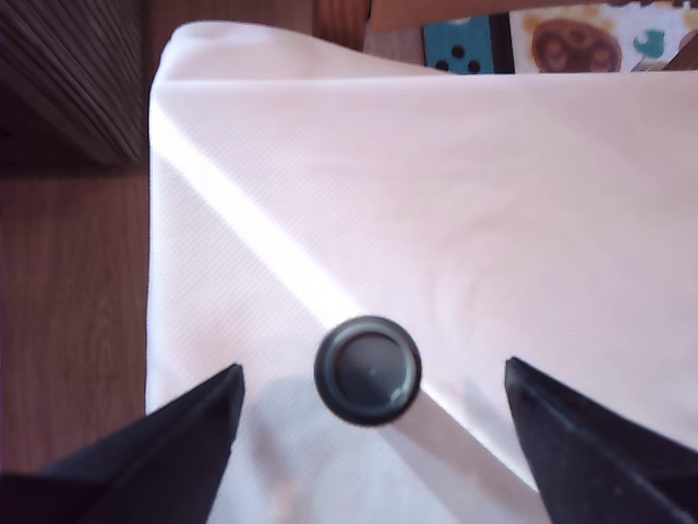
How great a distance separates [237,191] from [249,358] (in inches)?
3.10

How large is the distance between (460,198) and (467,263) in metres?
0.034

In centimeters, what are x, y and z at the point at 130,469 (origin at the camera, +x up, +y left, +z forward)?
(-3.5, 3.7, 8.2)

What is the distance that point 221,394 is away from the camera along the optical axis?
11.5cm

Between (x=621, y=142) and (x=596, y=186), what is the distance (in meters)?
0.029

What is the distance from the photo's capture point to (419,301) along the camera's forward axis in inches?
9.19

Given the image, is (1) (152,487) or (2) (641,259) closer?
(1) (152,487)

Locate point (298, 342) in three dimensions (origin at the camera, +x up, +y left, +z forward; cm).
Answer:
(-3.7, 2.5, 22.4)

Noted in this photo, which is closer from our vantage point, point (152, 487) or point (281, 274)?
point (152, 487)

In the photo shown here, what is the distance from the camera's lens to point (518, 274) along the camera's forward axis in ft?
0.785

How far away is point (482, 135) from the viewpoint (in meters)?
0.255

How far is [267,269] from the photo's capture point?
0.230 metres

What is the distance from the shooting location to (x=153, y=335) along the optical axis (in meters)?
0.219

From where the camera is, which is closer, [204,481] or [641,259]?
[204,481]

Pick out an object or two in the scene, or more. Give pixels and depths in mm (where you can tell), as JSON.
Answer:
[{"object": "grey coffee capsule", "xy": [369, 371]}, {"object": "counter", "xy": [458, 217], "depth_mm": 244}]

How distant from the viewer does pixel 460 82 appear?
0.263 m

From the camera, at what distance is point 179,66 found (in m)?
0.248

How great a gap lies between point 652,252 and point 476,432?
4.97 inches
